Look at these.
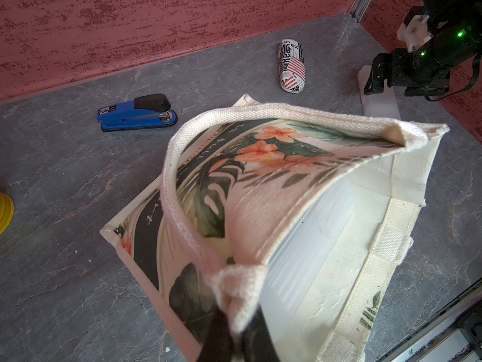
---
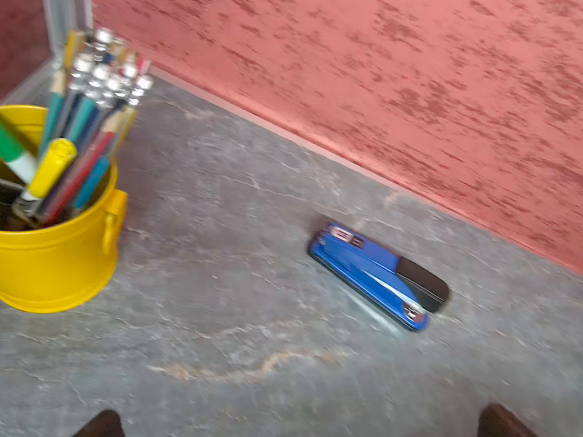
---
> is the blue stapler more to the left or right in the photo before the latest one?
left
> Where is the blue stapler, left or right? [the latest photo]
right
